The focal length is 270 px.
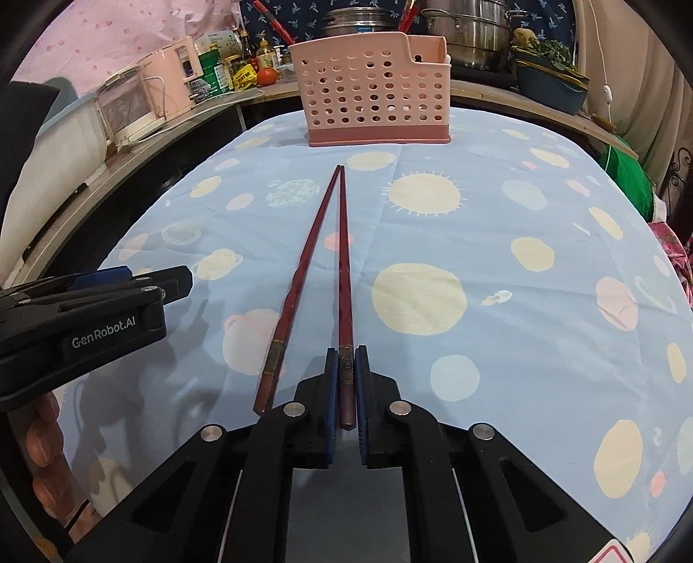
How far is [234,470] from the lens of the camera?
61mm

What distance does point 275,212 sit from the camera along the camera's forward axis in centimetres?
22.0

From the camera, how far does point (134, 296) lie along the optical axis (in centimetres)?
7.0

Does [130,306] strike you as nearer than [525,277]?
Yes

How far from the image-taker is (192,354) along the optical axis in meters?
0.14

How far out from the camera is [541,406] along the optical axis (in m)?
0.10

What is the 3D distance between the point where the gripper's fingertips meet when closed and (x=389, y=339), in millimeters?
23

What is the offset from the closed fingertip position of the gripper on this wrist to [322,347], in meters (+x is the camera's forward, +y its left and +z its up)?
(0.006, 0.014, 0.008)

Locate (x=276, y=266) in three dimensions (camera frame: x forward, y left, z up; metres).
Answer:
(0.177, 0.049, 0.017)

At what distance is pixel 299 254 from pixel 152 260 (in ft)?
0.52

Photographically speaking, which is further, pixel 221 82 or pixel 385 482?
pixel 221 82

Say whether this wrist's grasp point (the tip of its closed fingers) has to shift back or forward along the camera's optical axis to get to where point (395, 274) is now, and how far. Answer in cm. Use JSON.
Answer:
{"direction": "forward", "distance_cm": 3.0}

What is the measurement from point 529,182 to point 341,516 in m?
0.30

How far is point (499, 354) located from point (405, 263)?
0.259 feet

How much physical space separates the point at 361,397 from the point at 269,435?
1.36 inches

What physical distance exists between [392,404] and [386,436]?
0.039 ft

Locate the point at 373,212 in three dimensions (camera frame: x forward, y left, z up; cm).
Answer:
(20.0, -1.9, 6.0)

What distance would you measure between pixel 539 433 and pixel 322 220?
19.9 centimetres

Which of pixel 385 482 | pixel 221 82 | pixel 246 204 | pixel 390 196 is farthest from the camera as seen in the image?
pixel 221 82

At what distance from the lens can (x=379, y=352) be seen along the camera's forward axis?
0.427 feet

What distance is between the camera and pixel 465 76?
52.7 cm

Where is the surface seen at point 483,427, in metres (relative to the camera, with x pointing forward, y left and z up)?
(0.065, -0.040, -0.041)

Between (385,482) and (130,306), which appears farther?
(385,482)

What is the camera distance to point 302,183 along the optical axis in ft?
0.81

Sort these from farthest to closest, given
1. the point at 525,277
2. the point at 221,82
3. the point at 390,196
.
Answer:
the point at 221,82, the point at 390,196, the point at 525,277

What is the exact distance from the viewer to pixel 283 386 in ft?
0.41

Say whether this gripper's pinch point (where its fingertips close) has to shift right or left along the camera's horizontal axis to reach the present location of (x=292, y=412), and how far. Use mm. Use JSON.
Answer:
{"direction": "left", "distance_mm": 18}
